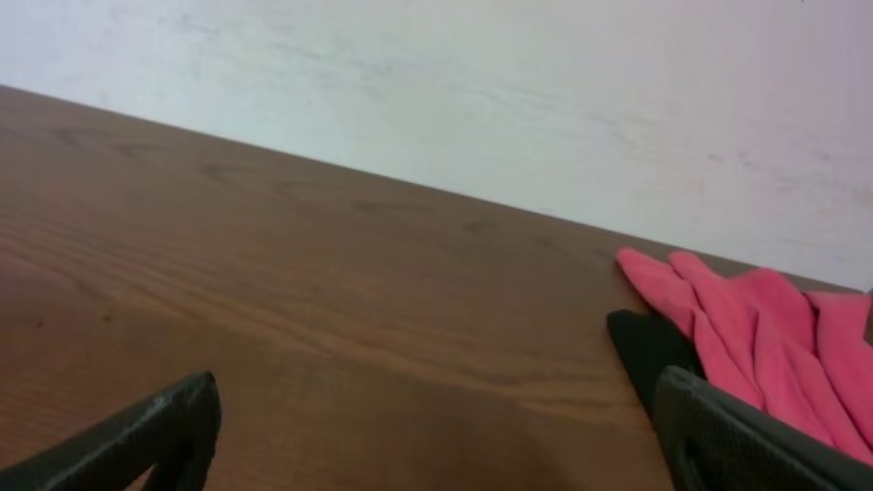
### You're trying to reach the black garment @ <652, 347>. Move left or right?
right

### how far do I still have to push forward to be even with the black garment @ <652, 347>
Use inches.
10

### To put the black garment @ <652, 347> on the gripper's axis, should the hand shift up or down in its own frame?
down

